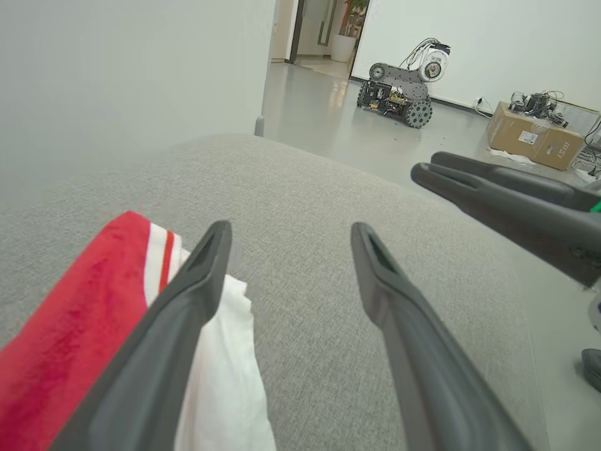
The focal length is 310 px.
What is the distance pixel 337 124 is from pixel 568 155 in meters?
2.092

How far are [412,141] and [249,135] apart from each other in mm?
2294

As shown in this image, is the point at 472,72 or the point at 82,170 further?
the point at 472,72

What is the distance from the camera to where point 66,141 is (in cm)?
53.2

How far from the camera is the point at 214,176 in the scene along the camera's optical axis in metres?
0.359

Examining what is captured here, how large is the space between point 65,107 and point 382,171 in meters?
1.700

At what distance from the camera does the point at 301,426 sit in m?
0.158

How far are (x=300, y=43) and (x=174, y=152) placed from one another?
3833 mm

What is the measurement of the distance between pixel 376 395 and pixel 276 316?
76 millimetres

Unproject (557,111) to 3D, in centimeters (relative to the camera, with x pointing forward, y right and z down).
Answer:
(302.1, 249.5, -111.2)

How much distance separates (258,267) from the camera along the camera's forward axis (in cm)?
24.3

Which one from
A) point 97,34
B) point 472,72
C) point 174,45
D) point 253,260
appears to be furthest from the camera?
point 472,72

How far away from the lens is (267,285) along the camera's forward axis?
0.229 meters

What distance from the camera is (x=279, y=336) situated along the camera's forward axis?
0.645 ft

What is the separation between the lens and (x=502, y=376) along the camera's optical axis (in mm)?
229

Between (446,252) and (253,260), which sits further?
(446,252)

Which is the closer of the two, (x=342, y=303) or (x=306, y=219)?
(x=342, y=303)

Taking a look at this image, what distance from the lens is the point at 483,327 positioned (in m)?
0.259

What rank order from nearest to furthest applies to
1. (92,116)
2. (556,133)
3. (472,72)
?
(92,116) → (556,133) → (472,72)

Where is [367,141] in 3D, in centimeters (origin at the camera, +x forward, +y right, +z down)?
(230.6, 49.9, -62.7)

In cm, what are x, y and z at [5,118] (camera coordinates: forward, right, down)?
(43.3, -46.5, -17.0)

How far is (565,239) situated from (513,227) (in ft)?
0.054

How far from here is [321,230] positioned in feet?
1.005
